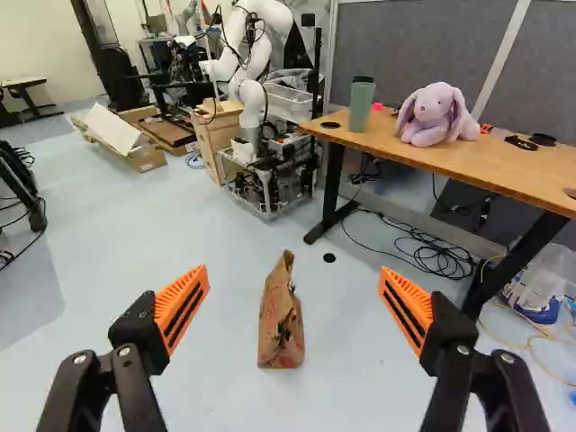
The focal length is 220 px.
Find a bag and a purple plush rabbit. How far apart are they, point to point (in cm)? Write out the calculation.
Bag: pixel (281, 319), depth ≈ 69.8 cm
Purple plush rabbit: pixel (436, 115), depth ≈ 70.5 cm
Gap across the image ≈ 84.1 cm
Depth gap = 70.5 - 69.8 = 0.7 cm
Straight-line distance = √(gap across the image² + depth gap²) = √(84.1² + 0.7²) = 84.1 cm
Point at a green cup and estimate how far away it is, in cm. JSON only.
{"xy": [360, 103], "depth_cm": 82.8}
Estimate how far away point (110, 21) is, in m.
3.42
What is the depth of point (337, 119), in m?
1.04
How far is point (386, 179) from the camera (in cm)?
144.1
